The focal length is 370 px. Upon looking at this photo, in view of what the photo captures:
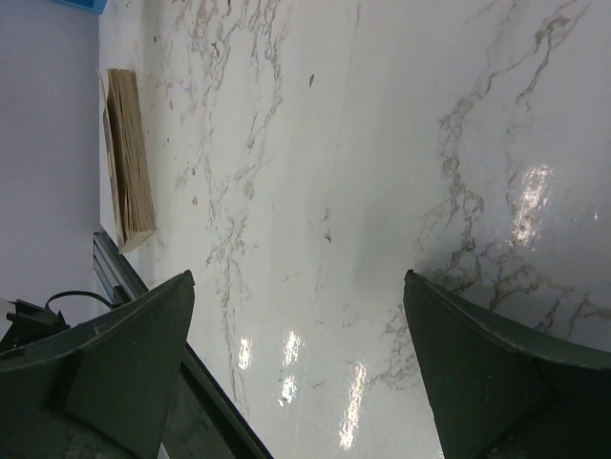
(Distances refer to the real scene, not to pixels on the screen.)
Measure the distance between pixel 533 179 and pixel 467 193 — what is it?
0.022 m

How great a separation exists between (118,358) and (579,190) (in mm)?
132

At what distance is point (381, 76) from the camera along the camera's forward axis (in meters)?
0.160

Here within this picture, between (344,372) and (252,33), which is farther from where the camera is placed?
(252,33)

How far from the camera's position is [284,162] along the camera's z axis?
21.8 cm

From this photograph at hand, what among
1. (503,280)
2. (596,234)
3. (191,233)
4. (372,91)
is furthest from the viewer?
(191,233)

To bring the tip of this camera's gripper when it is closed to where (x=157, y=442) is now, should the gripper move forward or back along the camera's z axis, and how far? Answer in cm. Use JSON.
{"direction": "back", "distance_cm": 3.8}

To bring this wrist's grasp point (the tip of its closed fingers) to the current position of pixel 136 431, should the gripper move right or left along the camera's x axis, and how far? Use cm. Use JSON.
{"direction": "left", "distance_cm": 4.2}

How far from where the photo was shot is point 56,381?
66 mm

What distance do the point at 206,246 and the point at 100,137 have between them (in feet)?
1.439

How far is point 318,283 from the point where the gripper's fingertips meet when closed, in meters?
0.053

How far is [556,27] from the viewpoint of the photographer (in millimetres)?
109

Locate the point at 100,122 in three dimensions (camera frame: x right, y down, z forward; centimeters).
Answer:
(-34.2, -18.1, 62.3)

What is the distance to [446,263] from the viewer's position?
141 mm

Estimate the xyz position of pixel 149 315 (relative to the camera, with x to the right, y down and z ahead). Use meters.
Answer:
(-0.044, 0.024, 0.106)

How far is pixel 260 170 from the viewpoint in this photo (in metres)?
0.240

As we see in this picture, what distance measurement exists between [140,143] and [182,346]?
359mm

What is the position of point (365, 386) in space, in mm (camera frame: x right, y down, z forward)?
(30, 75, 178)

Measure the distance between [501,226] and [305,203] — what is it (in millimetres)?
104

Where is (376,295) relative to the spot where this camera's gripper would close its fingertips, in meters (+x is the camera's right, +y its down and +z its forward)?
(0.035, 0.009, 0.021)

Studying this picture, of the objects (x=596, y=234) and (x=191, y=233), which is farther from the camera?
(x=191, y=233)

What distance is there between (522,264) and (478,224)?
19 millimetres

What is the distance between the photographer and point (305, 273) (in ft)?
0.686

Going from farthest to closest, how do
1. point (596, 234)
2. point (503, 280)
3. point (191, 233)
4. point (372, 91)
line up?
point (191, 233) → point (372, 91) → point (503, 280) → point (596, 234)

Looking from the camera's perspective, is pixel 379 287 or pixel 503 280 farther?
pixel 379 287

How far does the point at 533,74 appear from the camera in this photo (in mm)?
114

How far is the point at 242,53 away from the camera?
0.815ft
